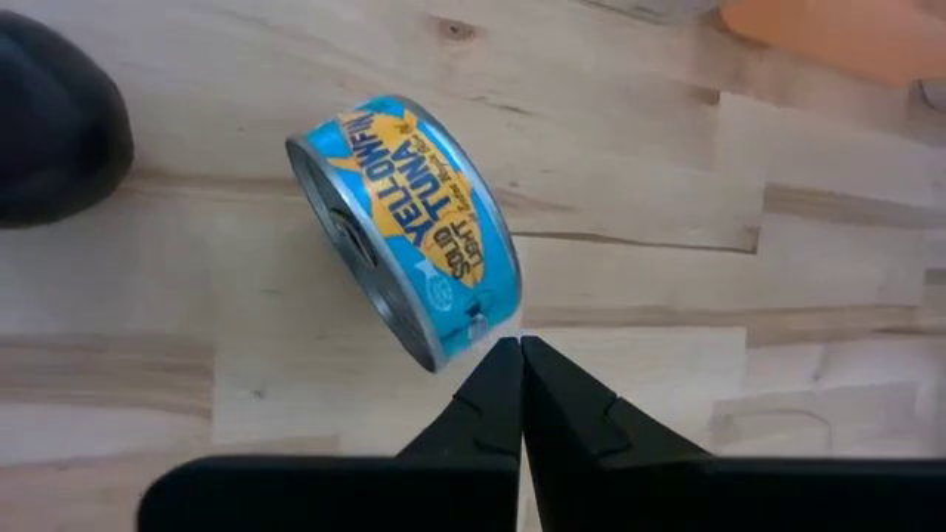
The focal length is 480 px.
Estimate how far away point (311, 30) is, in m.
0.18
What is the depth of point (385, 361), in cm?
20.4
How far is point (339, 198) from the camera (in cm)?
12.3
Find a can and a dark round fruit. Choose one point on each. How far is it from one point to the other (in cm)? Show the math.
Can: pixel (405, 207), depth ≈ 11.8 cm
Dark round fruit: pixel (67, 148), depth ≈ 12.3 cm
Difference in the image plane ≈ 9.0 cm
Depth difference = 12.3 - 11.8 = 0.5 cm
Distance = √(difference in the image plane² + depth difference²) = √(9.0² + 0.5²) = 9.0 cm
